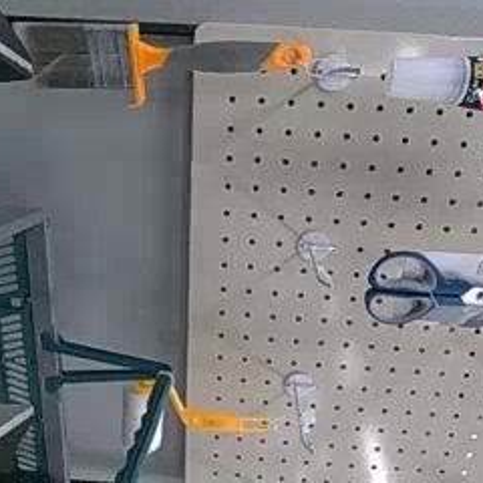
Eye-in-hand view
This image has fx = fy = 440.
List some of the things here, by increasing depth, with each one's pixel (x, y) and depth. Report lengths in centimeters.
1. orange scraper brush: [218, 55], 34.6 cm
2. white pegboard hook: [333, 73], 41.7 cm
3. yellow-handled paint roller: [137, 393], 44.1 cm
4. white pegboard hook: [312, 248], 46.7 cm
5. white pegboard hook: [298, 387], 52.0 cm

